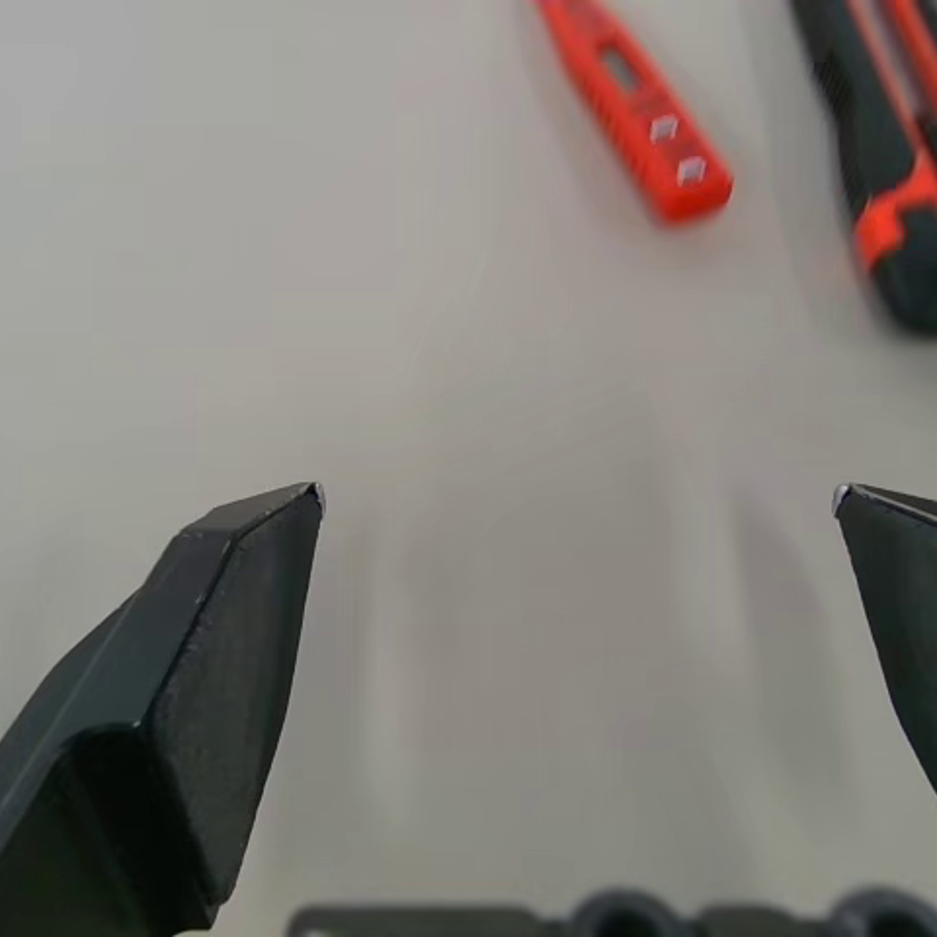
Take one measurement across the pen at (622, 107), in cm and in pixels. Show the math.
Actual size ≈ 1.8 cm
Edge pixels: (597, 124), (666, 80)
Size in the image = √((666 - 597)² + (124 - 80)²) = 82 px
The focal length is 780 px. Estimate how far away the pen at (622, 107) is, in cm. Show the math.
Depth = focal length · actual size / size in the image = 780 · 1.8 / 82 = 17.1 cm
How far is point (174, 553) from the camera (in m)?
0.073
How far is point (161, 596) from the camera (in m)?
0.068
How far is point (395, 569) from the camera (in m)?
0.148
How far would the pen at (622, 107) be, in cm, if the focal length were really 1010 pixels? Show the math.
Depth = focal length · actual size / size in the image = 1010 · 1.8 / 82 = 22.2 cm
